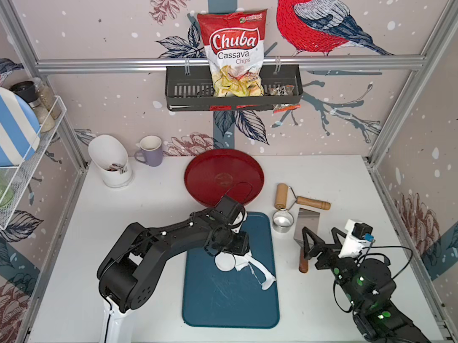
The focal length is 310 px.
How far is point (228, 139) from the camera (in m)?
1.225
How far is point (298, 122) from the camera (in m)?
1.185
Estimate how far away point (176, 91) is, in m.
0.959
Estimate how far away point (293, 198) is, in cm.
110.7
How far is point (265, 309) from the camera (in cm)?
86.2
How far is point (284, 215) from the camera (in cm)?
104.7
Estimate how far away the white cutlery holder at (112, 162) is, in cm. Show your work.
Opposite edges: (99, 135), (126, 188)
Real size: about 21.0 cm
Size in the image = sqrt((126 - 99)^2 + (188 - 135)^2) = 59 px
Distance = focal length * real size / size in the image = 310 * 21.0 / 59 = 110.3 cm
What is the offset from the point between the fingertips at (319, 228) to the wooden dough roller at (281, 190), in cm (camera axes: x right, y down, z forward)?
-2.7, -9.7, 31.9
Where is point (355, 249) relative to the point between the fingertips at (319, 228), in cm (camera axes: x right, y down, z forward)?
4.3, 3.3, -10.6
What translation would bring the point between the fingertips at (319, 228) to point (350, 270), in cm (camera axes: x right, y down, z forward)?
3.0, 7.8, -11.2
